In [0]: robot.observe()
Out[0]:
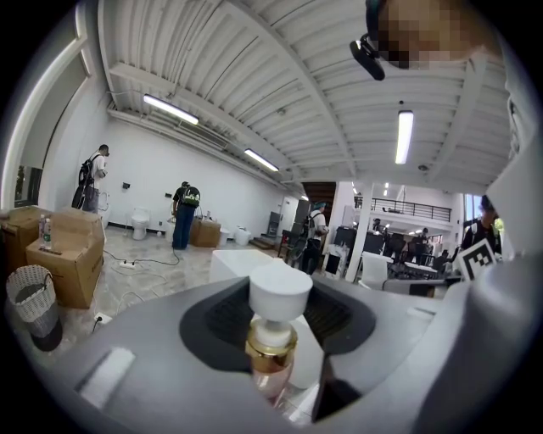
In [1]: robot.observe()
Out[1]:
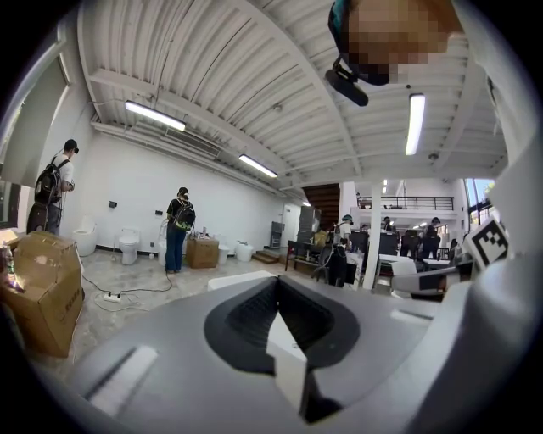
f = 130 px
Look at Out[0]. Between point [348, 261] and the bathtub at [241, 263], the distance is 2.95 m.
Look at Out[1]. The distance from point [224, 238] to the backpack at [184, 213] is 1.83 m.
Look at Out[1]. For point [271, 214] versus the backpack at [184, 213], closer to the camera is the backpack at [184, 213].
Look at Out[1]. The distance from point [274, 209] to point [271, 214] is 0.29 m.
